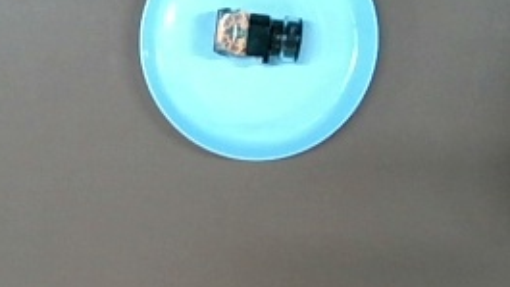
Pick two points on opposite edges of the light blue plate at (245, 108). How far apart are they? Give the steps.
Actual span ≈ 18.6 cm
Opposite edges: (141, 40), (378, 40)
Apparent span = 378 - 141 = 237 px
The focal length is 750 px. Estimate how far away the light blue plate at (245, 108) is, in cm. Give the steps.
Depth = focal length * actual span / apparent span = 750 * 18.6 / 237 = 58.9 cm
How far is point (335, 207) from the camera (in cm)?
62.1
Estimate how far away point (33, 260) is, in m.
0.638
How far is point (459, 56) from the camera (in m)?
0.598
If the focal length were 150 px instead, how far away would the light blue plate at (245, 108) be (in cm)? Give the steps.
Depth = focal length * actual span / apparent span = 150 * 18.6 / 237 = 11.8 cm
